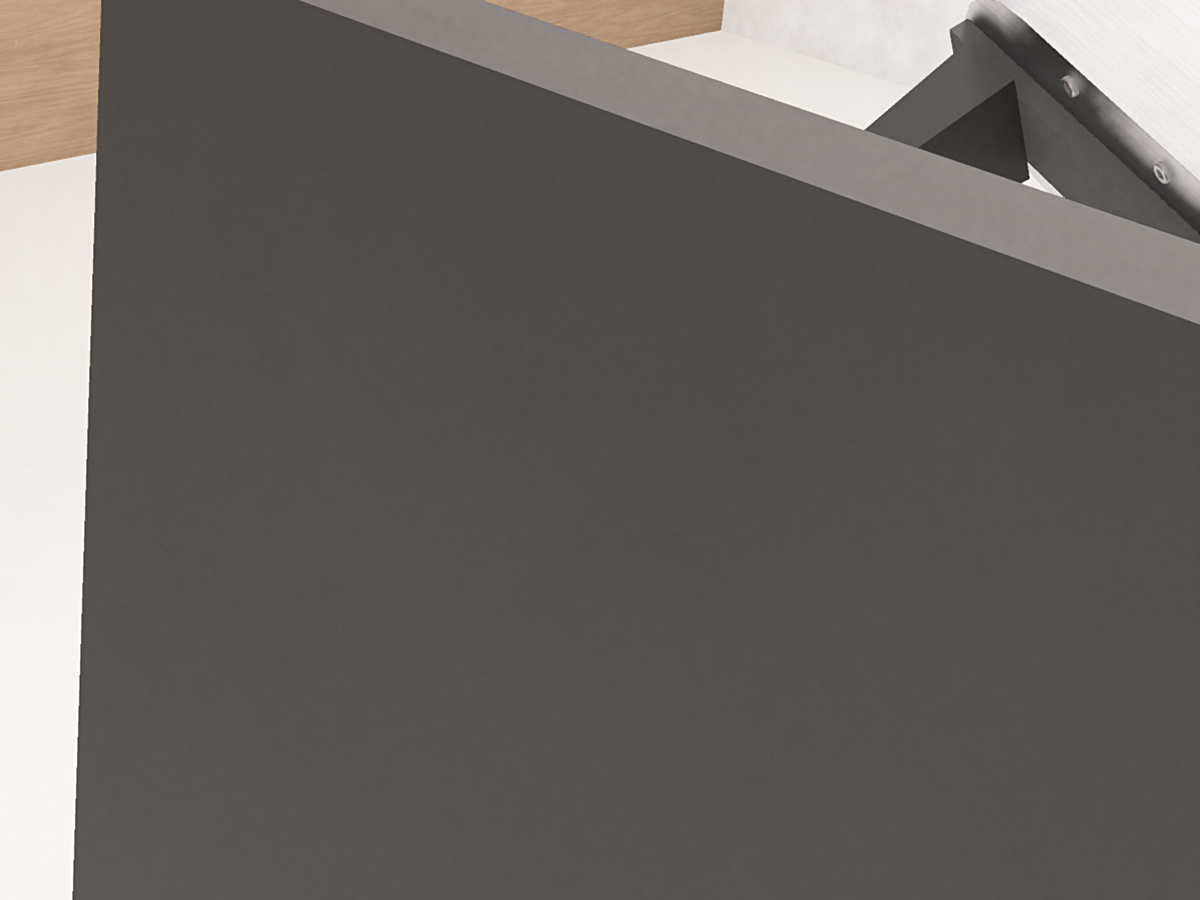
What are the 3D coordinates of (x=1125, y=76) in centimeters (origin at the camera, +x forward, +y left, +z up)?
(63.1, -11.4, 8.1)

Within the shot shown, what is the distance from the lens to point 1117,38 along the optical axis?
2.095 feet

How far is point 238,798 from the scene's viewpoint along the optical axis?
14.49 inches

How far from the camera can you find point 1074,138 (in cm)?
64.8

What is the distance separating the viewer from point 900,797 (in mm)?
289

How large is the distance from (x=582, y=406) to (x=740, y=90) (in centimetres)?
3.8

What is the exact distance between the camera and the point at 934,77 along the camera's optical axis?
2.176 ft

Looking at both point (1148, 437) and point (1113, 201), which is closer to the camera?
point (1148, 437)

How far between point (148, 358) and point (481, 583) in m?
0.061

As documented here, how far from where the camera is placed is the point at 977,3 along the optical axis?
0.668 metres

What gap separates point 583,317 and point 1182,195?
342mm

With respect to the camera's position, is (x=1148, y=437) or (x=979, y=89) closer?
(x=1148, y=437)

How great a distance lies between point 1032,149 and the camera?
2.196 ft

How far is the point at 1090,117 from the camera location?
2.113 feet

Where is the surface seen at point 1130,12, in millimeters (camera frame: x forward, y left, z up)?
(642, -117, 97)

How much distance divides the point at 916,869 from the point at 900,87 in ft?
13.495

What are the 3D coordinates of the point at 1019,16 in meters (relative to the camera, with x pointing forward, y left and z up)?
(0.650, -0.094, 0.097)

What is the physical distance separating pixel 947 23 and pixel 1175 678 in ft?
13.420

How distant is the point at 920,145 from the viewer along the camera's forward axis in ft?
2.145

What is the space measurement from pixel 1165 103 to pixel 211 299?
0.326 m

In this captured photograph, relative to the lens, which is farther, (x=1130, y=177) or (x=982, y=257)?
(x=1130, y=177)
